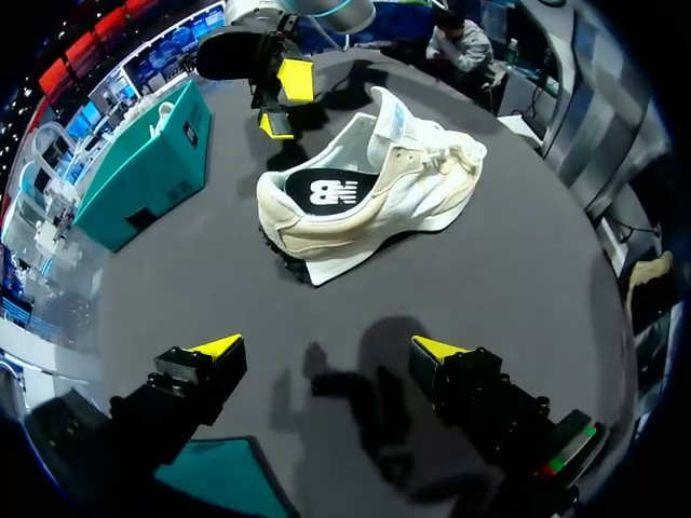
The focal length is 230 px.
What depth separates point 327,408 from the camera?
0.619 ft

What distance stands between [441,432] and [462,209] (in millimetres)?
259

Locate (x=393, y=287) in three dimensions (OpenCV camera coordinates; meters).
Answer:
(0.057, 0.030, 0.231)

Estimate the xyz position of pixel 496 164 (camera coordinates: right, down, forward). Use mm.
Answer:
(255, -152, 281)

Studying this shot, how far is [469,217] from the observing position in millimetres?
251

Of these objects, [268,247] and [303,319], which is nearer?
[303,319]

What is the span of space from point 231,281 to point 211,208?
0.143 metres

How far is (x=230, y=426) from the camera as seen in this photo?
0.607ft

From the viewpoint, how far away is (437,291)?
22.1 cm

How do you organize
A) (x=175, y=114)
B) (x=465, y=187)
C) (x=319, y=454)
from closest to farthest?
1. (x=319, y=454)
2. (x=465, y=187)
3. (x=175, y=114)

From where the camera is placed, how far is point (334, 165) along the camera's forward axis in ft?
0.688

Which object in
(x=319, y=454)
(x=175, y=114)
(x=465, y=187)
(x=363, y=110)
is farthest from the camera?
(x=363, y=110)

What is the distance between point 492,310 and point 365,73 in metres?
0.627

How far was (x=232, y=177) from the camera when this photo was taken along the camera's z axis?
0.344 m

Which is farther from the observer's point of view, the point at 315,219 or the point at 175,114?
the point at 175,114

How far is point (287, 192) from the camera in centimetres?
17.8

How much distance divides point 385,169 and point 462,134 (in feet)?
0.552

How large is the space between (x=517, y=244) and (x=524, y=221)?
0.044m

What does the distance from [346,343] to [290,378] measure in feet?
0.221

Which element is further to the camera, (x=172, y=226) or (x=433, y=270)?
(x=172, y=226)

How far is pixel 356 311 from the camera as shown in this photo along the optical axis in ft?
0.742

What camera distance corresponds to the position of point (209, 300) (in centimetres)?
25.4

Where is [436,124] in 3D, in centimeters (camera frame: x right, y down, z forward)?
(10.7, -14.5, 20.1)
